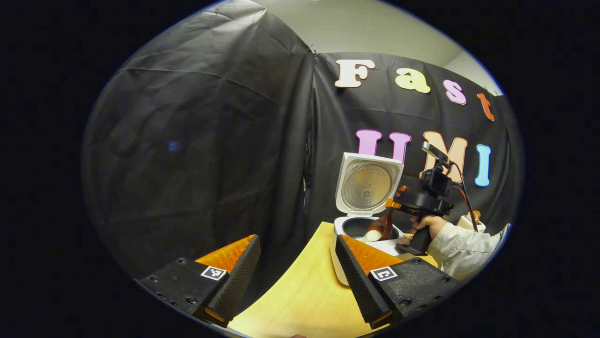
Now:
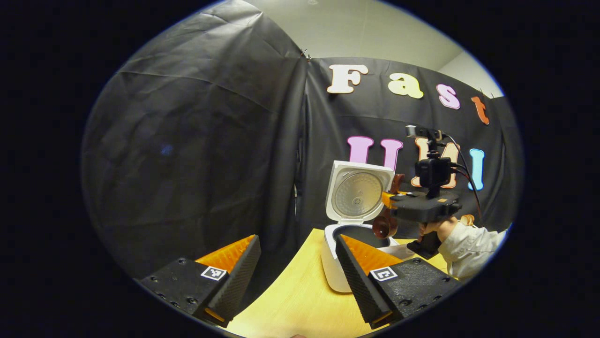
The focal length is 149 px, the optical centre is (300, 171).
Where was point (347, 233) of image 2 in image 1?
[356, 225]
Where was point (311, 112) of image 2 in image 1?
[319, 105]
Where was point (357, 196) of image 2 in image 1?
[367, 188]
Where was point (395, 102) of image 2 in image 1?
[403, 96]
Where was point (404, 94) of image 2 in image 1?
[412, 89]
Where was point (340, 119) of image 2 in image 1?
[348, 113]
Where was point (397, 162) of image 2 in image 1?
[405, 155]
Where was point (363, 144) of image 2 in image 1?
[372, 137]
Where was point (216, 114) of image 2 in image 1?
[226, 107]
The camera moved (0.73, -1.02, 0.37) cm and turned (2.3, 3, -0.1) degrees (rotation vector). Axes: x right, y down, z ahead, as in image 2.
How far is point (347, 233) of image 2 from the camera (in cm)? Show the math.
Match in image 1: (356, 225)
Lens distortion: too large to triangulate
Depth by eye ≈ 49.2 cm
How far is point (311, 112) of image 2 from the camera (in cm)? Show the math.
Match in image 1: (319, 105)
Lens distortion: too large to triangulate
Depth by eye ≈ 82.2 cm
